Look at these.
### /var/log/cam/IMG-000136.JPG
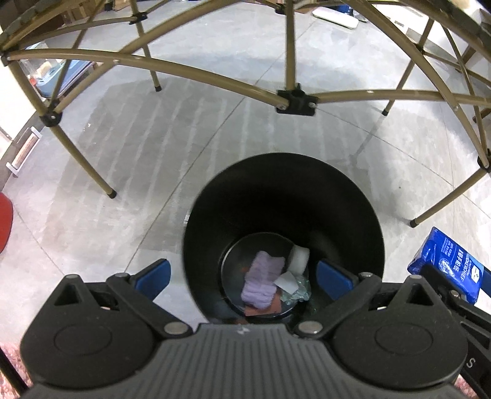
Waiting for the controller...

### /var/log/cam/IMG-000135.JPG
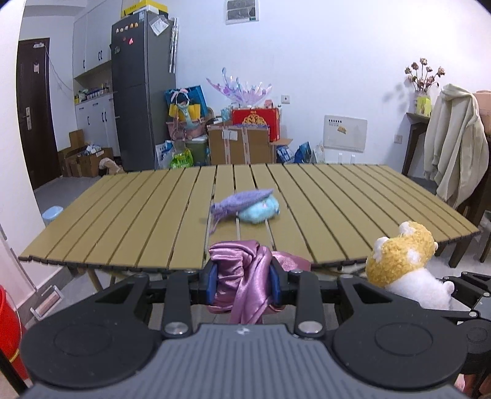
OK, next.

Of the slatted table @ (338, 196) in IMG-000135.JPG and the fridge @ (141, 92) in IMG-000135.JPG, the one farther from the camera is the fridge.
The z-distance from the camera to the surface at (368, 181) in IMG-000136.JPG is 56.5 cm.
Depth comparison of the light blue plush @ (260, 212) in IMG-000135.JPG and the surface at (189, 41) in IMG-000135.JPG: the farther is the surface at (189, 41) in IMG-000135.JPG.
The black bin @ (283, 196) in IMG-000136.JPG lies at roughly 34.5 cm from the camera.
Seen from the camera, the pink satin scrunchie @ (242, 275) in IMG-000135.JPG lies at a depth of 13.7 cm.
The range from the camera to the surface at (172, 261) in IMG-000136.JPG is 47.9 cm.
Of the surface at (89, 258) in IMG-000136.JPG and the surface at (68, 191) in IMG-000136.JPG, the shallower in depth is the surface at (89, 258) in IMG-000136.JPG.
